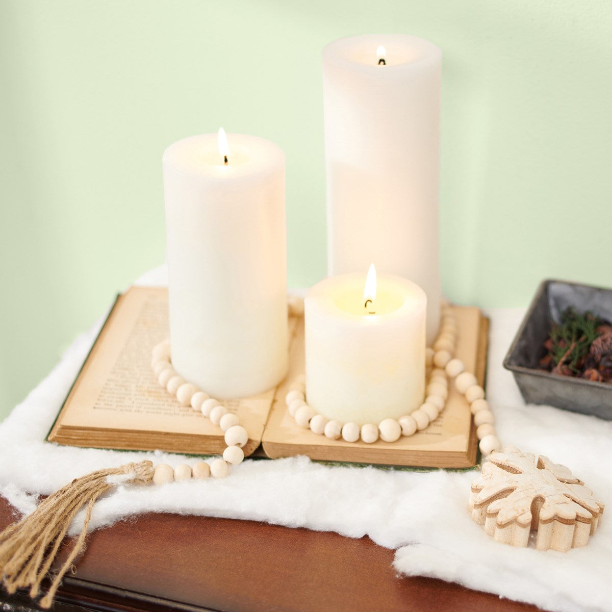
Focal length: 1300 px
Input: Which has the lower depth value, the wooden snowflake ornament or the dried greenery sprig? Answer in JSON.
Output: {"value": "wooden snowflake ornament"}
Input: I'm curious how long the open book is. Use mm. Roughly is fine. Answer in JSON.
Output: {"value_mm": 257}
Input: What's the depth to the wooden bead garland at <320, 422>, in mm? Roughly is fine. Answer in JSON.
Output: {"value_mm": 812}
